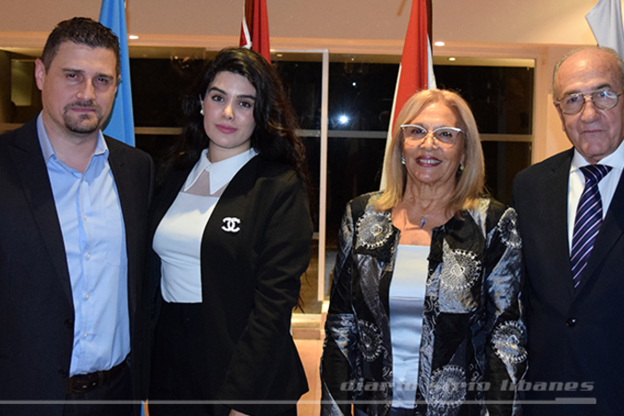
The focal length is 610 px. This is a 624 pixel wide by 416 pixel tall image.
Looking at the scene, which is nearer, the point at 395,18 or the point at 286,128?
the point at 286,128

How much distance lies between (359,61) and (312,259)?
1943mm

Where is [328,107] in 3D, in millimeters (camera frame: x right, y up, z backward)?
(156, 937, -5673)

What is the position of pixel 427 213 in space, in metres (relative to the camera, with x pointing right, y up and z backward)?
(0.35, -0.01, -1.83)

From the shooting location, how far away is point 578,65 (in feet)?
6.23

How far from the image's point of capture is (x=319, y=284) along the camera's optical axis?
5.85m

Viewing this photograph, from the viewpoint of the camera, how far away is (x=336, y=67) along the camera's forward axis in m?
5.60

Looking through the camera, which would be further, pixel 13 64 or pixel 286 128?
pixel 13 64

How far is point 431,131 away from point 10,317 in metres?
1.30

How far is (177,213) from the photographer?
1.89 m

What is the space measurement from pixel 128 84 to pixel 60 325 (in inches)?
54.5

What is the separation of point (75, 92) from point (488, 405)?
150 centimetres

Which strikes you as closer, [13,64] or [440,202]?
[440,202]

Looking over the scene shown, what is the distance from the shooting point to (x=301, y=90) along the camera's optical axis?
18.5 ft

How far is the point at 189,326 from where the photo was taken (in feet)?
5.97

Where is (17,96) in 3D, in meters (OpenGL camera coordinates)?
(-2.76, 1.04, -5.75)

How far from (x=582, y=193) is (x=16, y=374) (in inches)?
68.2

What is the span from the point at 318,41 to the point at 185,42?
114 centimetres

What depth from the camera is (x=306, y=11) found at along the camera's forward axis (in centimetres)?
496

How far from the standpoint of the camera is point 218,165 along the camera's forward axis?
6.29ft

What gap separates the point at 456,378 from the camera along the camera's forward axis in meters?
1.70
